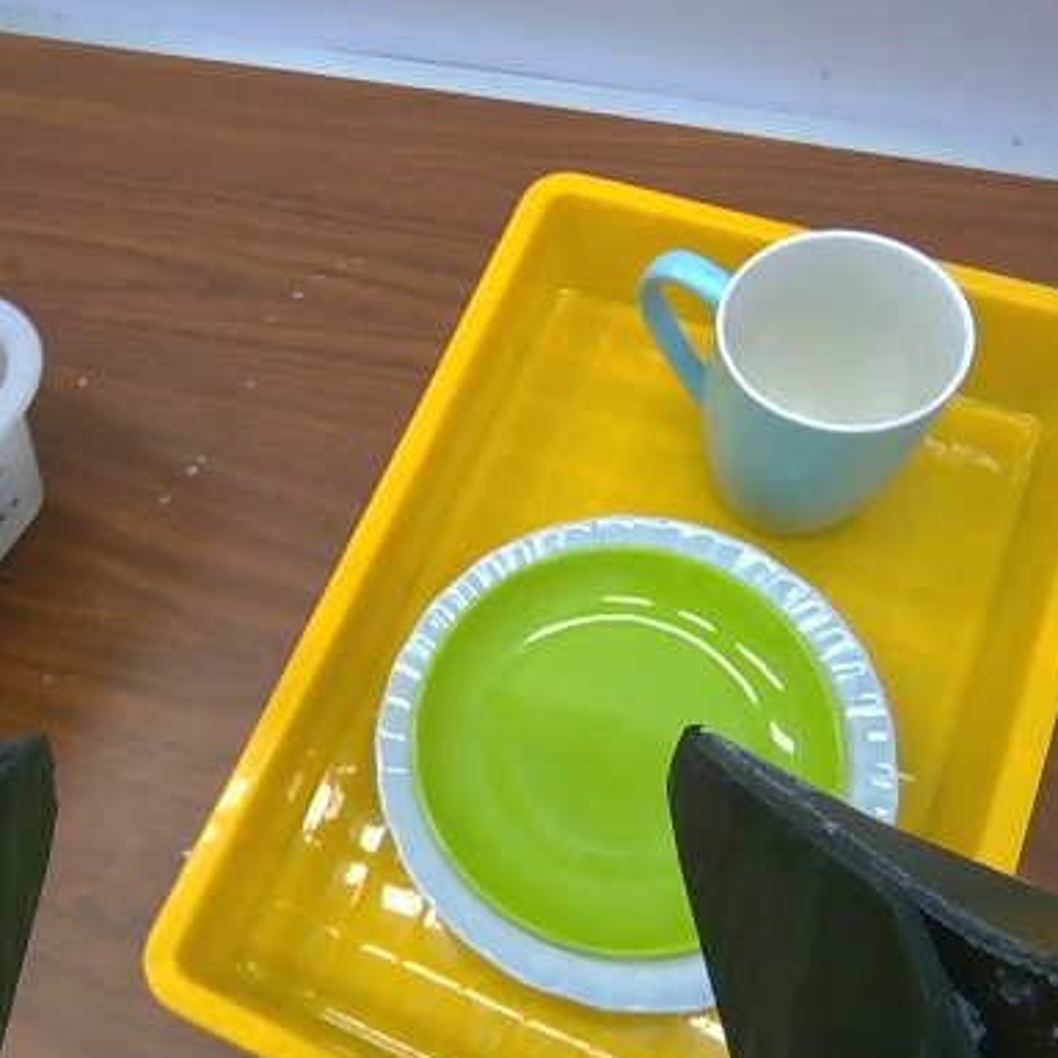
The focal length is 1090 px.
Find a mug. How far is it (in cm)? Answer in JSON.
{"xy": [847, 334], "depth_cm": 39.5}
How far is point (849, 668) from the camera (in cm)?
38.4
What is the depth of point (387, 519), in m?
0.41
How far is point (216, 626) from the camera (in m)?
0.48
